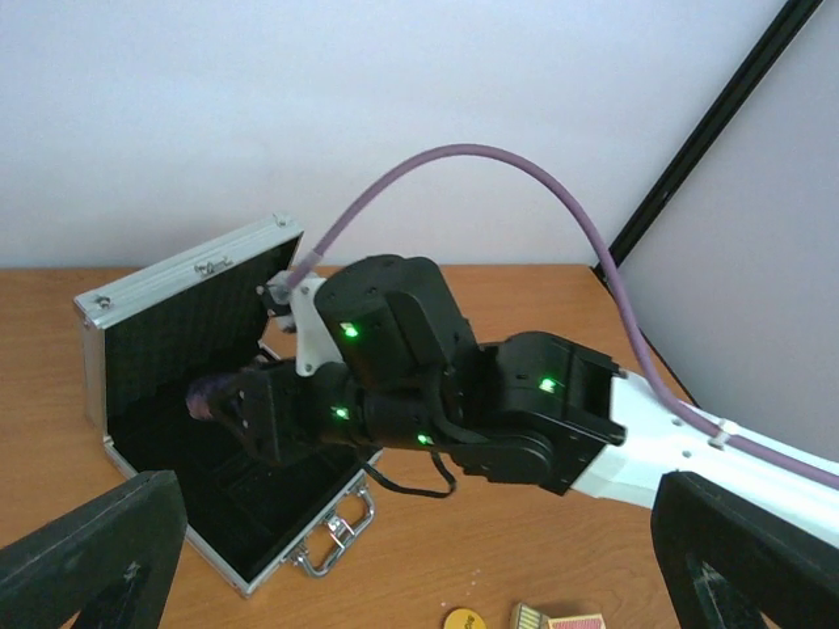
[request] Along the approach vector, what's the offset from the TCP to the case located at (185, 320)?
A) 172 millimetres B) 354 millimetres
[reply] B
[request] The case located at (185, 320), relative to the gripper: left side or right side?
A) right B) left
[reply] B
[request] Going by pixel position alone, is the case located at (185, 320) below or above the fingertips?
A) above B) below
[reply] A
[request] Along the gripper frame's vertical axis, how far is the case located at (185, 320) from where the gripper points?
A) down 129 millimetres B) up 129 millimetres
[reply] A
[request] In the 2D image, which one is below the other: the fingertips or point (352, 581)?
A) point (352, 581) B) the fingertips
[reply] A
